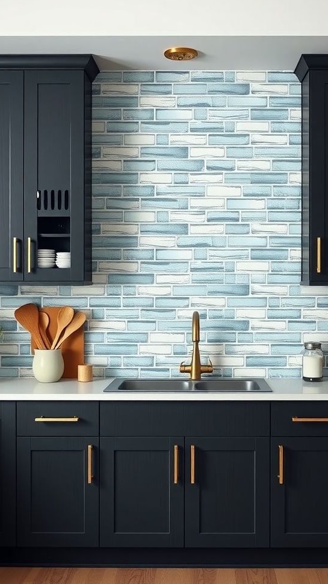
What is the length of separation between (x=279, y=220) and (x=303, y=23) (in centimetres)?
100

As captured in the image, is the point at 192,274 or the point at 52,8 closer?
the point at 52,8

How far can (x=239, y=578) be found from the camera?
284 centimetres

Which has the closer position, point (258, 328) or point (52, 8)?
point (52, 8)

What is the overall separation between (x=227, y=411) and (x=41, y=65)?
6.38 feet

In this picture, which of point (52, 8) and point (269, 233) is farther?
point (269, 233)

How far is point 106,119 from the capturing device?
3.37 metres

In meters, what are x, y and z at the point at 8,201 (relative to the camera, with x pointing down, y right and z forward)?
(-0.46, -0.79, 3.10)

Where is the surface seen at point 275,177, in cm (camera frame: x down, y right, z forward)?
(-63, 61, 336)

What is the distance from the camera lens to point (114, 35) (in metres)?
2.84

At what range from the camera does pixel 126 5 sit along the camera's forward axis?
9.29 feet

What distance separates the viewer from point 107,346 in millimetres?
3401

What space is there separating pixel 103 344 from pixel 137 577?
120 centimetres

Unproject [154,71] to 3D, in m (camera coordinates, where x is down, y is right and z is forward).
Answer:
(-1.21, -0.05, 3.35)

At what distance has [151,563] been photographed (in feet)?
9.70

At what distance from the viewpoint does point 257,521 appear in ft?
9.47

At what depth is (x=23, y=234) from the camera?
310 centimetres

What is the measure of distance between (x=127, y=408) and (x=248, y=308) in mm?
933

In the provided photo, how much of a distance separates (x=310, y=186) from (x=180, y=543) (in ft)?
6.09

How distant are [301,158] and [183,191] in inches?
26.3

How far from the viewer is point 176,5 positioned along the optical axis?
2.83 m
